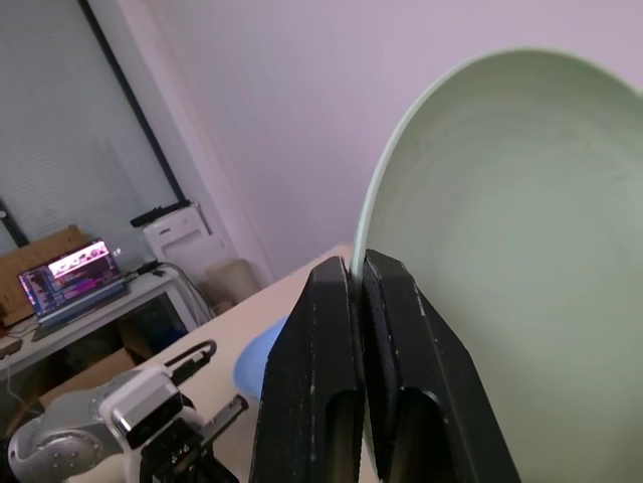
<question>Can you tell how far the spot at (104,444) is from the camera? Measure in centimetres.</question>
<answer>32.7 cm</answer>
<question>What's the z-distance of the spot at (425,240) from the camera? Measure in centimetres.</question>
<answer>11.8 cm</answer>
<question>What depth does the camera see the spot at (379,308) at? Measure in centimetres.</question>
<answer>7.4 cm</answer>
